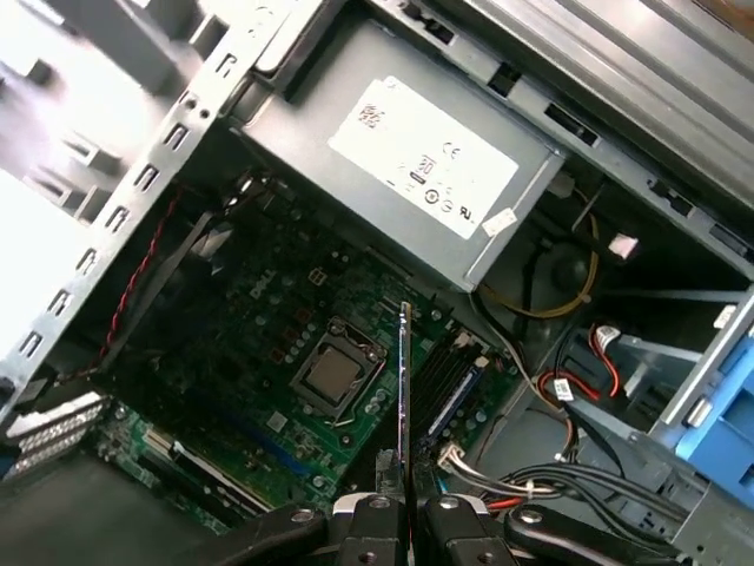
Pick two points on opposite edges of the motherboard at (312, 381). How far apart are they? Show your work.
Actual size ≈ 24.6 cm
Edge pixels: (191, 515), (405, 279)
Size in pixels = sqrt((405 - 191)^2 + (515 - 279)^2) = 319 px
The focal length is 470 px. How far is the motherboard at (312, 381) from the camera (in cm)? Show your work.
Distance from the camera = focal length * actual size / size in pixels = 470 * 24.6 / 319 = 36.2 cm
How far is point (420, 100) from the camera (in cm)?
21.5
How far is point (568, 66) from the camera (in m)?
0.198
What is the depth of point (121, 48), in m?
0.307
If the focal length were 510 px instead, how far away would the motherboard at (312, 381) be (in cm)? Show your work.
Distance from the camera = focal length * actual size / size in pixels = 510 * 24.6 / 319 = 39.3 cm
